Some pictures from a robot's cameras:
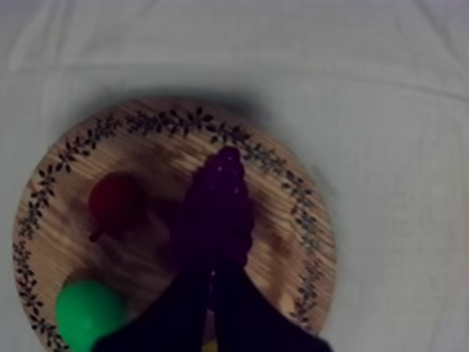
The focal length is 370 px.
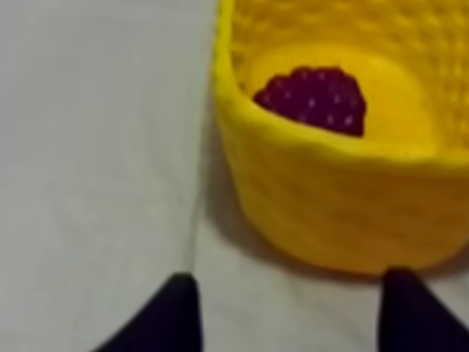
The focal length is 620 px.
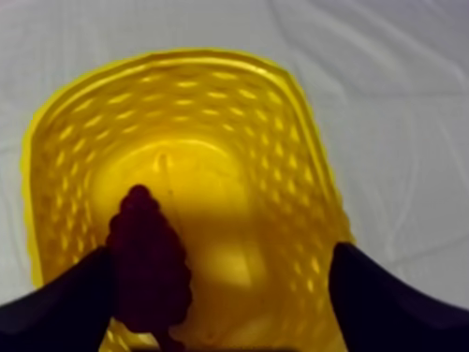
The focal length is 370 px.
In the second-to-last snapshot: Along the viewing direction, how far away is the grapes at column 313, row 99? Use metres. Around 0.347 m.
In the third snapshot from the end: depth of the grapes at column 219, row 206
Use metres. 0.266 m from the camera.
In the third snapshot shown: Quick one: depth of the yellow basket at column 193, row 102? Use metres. Roughly 0.277 m from the viewpoint.
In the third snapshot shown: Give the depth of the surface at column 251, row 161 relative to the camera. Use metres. 0.302 m from the camera.
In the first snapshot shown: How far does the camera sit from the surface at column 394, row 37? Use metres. I'd estimate 0.331 m.
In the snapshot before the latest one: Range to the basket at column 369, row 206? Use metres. Depth: 0.267 m.
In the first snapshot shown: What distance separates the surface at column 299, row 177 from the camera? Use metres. 0.311 m, roughly.
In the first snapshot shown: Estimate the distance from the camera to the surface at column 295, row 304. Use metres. About 0.311 m from the camera.
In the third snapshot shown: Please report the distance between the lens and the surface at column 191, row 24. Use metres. The depth is 0.356 m.
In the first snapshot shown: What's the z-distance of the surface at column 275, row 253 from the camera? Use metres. I'd estimate 0.314 m.
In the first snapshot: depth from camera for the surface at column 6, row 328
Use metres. The surface at column 6, row 328 sits about 0.307 m away.
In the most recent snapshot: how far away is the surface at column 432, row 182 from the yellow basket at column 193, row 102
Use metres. Around 0.256 m.
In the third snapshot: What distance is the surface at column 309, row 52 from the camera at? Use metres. Close to 0.366 m.
